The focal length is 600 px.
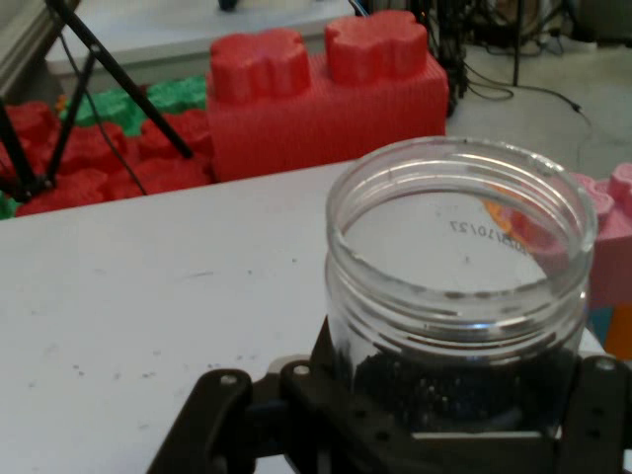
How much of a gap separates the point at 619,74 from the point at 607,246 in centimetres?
144.5

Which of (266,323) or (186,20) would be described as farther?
(186,20)

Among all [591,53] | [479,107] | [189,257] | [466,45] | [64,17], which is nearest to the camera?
[189,257]

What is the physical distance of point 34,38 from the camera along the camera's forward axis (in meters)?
1.530

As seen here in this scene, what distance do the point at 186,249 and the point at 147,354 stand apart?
14.1 centimetres

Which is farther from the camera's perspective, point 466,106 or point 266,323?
point 466,106

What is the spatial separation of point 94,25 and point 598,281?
1.150 metres

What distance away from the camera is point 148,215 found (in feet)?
2.202

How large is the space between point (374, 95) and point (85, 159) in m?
0.469

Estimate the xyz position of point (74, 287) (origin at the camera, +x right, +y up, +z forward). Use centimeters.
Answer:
(-23.3, -4.8, 58.1)

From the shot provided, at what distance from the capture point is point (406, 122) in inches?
29.76

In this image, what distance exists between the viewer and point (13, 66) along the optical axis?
4.491ft

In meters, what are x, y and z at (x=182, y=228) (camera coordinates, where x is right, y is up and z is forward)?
(-0.144, 0.010, 0.643)

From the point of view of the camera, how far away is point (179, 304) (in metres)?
0.544

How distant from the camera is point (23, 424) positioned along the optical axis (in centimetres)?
45.3

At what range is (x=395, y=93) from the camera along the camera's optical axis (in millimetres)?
737

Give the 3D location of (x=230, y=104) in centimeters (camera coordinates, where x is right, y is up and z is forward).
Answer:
(-10.5, 16.5, 73.5)

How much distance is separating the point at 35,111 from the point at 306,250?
29.80 inches

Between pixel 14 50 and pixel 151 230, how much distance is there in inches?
39.55

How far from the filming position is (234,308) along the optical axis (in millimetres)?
530

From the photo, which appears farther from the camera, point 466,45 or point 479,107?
point 466,45

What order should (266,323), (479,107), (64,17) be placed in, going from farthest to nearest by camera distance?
(479,107)
(64,17)
(266,323)

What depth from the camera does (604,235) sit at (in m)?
0.949
